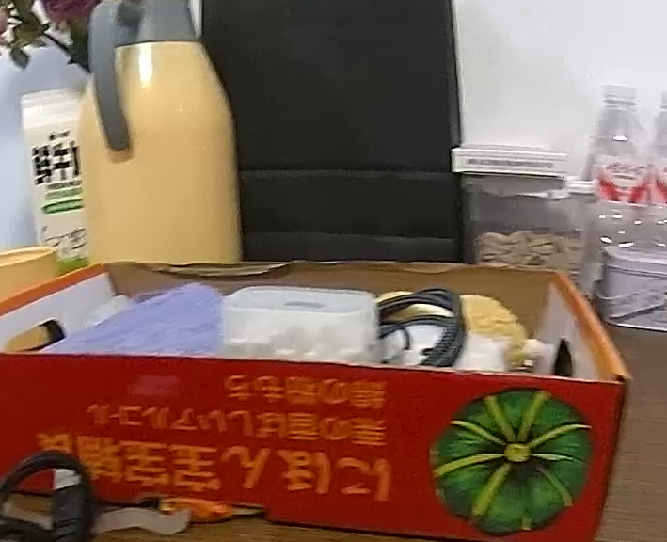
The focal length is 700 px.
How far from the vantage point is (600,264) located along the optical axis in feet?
2.116

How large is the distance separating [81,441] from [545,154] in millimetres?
456

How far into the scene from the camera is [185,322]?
0.407m

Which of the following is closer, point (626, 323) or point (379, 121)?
point (626, 323)

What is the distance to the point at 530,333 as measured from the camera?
45.6 cm

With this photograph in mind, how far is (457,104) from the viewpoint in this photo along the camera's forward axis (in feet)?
2.138

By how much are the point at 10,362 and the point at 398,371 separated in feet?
0.536

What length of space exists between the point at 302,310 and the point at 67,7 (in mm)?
501

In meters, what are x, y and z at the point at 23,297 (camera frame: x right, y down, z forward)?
(-0.190, 0.010, 0.406)

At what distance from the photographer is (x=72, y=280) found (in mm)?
463

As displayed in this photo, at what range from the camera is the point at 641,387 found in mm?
443

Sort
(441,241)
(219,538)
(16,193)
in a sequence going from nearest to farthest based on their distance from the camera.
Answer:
(219,538)
(441,241)
(16,193)

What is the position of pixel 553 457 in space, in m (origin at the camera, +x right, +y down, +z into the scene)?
(0.081, 0.064, 0.240)

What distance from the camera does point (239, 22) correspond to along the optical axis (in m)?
0.684

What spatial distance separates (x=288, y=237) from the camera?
0.697 meters

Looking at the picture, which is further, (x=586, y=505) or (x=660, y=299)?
(x=660, y=299)

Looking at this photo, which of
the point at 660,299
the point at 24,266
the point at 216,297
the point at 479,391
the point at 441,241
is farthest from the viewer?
the point at 441,241

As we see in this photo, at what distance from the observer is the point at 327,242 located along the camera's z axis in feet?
2.247

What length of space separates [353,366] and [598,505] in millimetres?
107

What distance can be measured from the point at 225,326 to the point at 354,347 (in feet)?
0.185

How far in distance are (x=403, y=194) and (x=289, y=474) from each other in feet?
1.408

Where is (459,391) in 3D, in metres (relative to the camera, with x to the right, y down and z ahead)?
(0.045, 0.041, 0.242)
